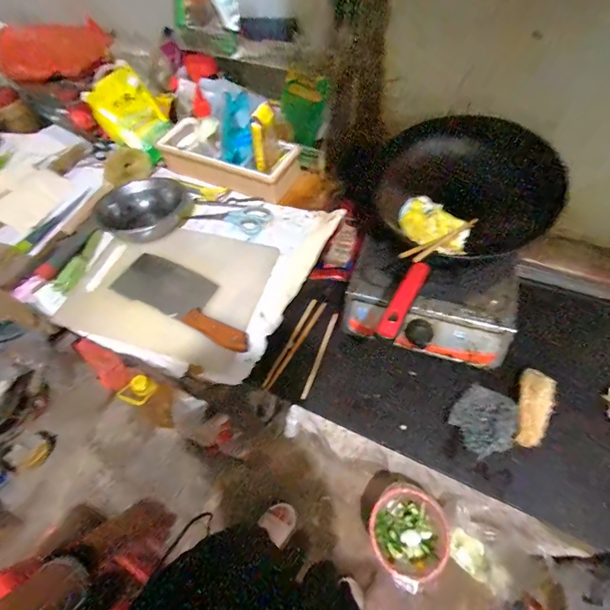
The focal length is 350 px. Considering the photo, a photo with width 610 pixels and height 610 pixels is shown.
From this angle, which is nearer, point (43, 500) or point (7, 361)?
point (7, 361)

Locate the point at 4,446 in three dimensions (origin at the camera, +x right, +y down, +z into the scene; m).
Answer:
(-1.052, 0.494, 1.216)

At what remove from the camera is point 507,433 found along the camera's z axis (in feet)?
1.85

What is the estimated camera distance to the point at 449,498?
1.10m

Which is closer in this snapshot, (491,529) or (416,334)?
(416,334)

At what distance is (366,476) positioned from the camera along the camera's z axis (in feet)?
3.90

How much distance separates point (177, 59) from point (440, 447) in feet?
3.14

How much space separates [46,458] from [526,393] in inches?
61.05

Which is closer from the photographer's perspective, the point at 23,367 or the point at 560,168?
the point at 560,168

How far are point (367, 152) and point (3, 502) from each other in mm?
1598

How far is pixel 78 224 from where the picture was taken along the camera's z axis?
0.73 m

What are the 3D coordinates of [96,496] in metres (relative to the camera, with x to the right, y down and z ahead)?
(-0.754, 0.692, 1.256)

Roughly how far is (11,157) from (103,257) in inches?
16.86

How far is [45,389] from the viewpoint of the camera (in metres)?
1.24

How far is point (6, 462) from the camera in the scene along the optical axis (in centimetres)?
122.0

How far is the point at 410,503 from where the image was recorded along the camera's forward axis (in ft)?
3.42

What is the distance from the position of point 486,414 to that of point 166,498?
118.0 cm

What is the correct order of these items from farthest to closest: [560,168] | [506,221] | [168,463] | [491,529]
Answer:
[168,463]
[491,529]
[506,221]
[560,168]

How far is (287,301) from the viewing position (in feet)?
2.14

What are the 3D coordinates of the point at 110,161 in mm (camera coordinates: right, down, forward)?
(-429, -317, 767)

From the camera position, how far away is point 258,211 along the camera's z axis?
72.2 cm

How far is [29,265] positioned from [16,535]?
3.437 ft

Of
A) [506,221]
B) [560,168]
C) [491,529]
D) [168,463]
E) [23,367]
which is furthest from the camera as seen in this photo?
[168,463]
